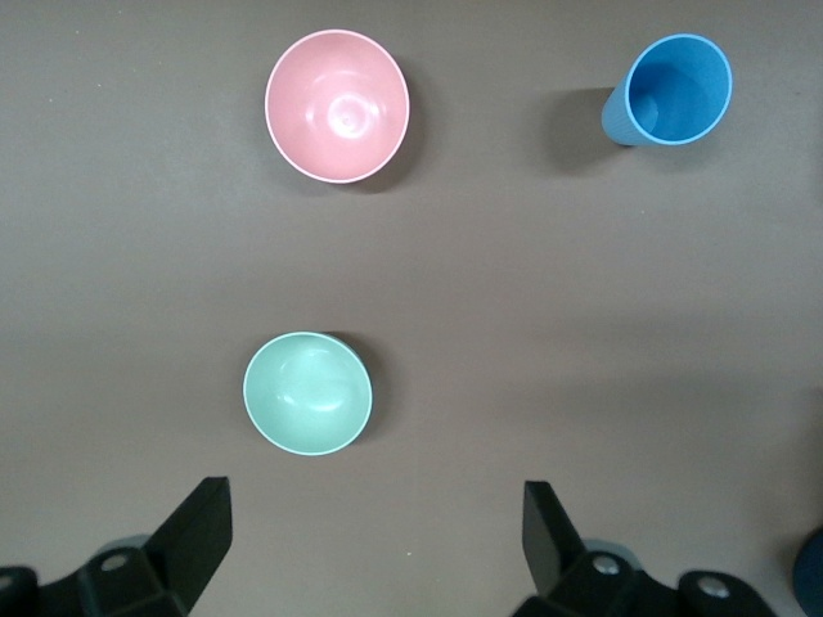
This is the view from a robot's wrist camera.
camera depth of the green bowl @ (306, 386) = 561mm
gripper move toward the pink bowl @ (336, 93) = Left 64mm, up 237mm, forward 361mm
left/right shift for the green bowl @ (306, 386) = Left 107mm
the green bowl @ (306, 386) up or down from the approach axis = Down
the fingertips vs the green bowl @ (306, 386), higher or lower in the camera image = Lower
